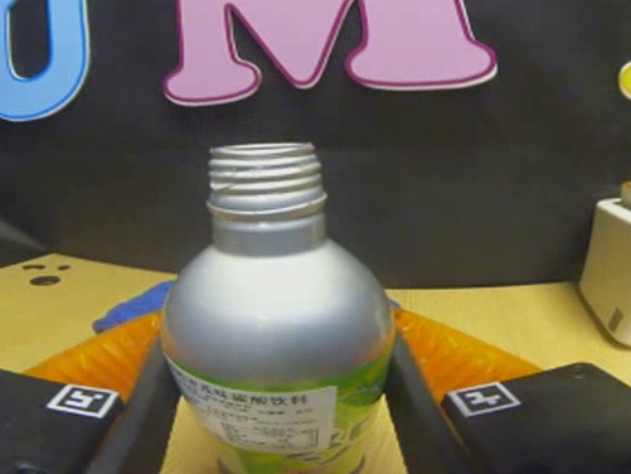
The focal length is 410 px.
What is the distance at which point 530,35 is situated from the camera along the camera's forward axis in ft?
1.174

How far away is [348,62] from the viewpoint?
40.5 centimetres

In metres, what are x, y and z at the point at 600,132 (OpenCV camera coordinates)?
(0.338, -0.123, 0.387)

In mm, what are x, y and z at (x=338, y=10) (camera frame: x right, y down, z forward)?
(31, -270, 381)

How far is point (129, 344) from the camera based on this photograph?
4.53 inches

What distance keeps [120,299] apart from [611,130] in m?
0.685

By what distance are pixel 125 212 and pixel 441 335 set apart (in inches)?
20.64

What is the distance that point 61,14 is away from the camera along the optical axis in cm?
41.8

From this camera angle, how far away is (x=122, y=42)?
0.430 meters

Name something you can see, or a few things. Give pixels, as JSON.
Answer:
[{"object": "water bottle", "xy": [276, 354]}]

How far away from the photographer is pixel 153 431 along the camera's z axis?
9.0 cm

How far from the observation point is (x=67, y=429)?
64mm

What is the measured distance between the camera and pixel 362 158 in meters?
0.453

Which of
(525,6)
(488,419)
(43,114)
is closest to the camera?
(488,419)

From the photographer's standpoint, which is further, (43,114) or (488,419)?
(43,114)

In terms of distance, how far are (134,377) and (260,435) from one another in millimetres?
40

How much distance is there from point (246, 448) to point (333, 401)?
3.7 cm

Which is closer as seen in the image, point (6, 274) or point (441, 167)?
point (441, 167)
